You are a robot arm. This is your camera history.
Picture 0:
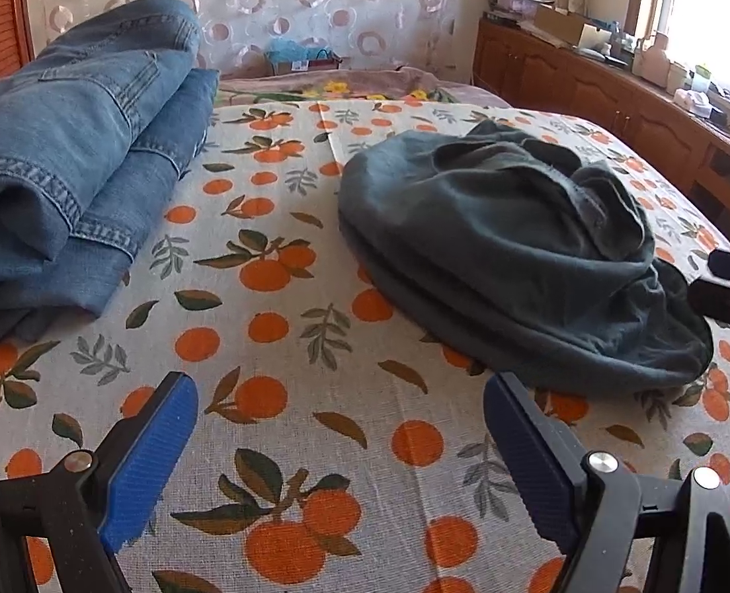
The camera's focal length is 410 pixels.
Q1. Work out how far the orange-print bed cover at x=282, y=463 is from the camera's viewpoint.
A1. The depth is 12.7 centimetres.

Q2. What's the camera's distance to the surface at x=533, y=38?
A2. The surface at x=533, y=38 sits about 138.1 centimetres away.

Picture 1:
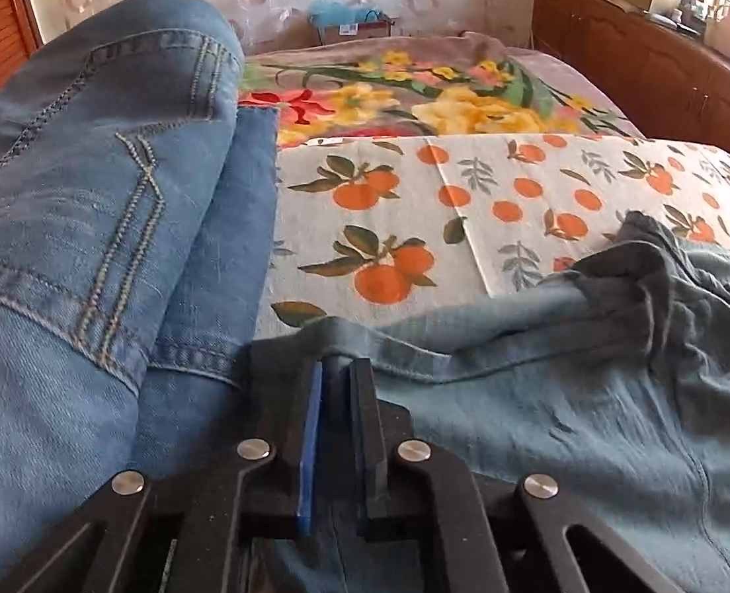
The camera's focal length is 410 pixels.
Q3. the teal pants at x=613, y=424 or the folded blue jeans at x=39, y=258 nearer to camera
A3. The folded blue jeans sits closer.

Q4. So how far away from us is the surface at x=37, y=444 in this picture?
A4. That's 5.7 centimetres.

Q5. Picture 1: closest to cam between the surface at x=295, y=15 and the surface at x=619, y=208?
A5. The surface at x=619, y=208 is closer.

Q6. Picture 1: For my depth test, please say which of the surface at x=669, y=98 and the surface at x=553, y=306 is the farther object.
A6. The surface at x=669, y=98 is deeper.

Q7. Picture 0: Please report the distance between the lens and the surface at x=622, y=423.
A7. 14.6 centimetres from the camera.

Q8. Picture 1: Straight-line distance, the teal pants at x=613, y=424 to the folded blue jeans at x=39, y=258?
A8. I'd say 18.1 centimetres.

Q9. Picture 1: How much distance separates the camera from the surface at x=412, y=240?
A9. Roughly 19.0 centimetres from the viewpoint.

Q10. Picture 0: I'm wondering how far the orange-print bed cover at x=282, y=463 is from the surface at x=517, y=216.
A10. About 13.0 centimetres.

